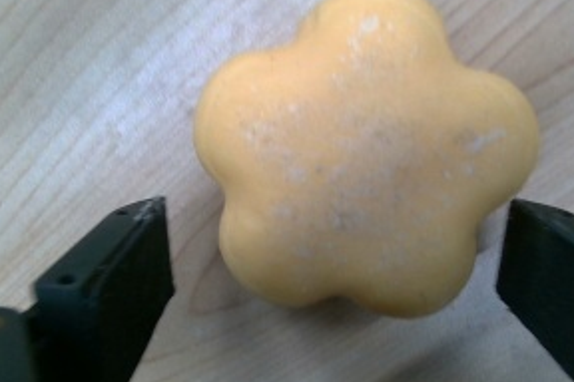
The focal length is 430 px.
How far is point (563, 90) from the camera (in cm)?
10.1
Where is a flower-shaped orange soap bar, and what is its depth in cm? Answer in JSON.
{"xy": [365, 142], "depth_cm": 7.0}
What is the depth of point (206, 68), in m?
0.106
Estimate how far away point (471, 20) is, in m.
0.099
